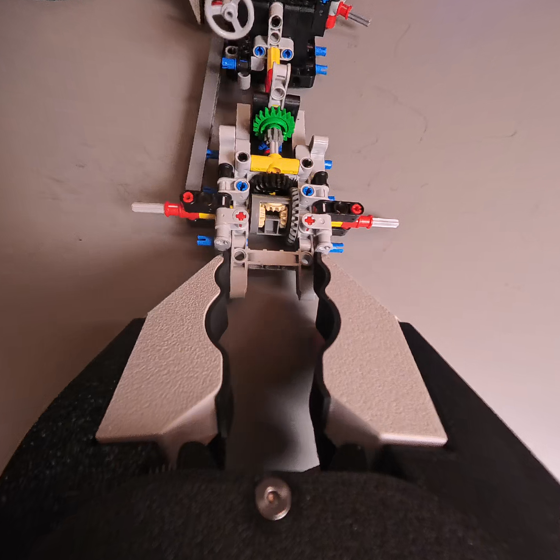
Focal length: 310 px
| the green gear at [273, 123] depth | 15.3 cm |
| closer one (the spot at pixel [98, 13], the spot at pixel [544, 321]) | the spot at pixel [544, 321] |
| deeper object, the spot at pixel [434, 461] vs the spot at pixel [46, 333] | the spot at pixel [46, 333] |
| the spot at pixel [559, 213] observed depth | 17.2 cm |
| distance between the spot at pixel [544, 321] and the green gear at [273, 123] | 16.8 cm |
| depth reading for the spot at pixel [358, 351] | 8.2 cm |
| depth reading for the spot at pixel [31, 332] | 16.2 cm |
